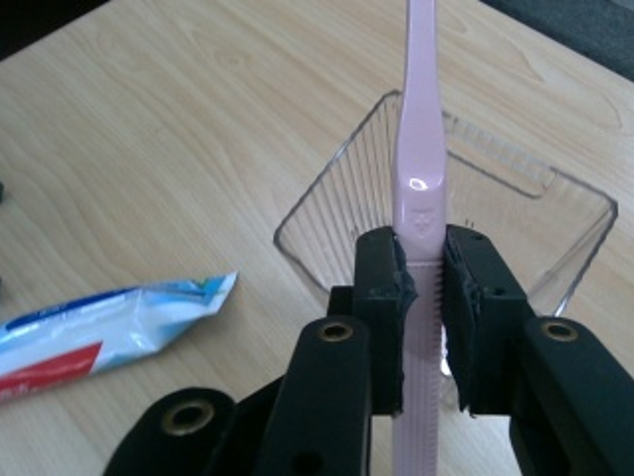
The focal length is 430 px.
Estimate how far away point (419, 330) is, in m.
0.10
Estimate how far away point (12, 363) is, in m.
0.23
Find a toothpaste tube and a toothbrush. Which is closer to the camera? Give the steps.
Toothpaste tube: at (90, 334), depth ≈ 24.2 cm
Toothbrush: at (419, 181), depth ≈ 9.1 cm
Comparison: 9.1 < 24.2
Closer: toothbrush
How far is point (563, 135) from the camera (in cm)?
32.5
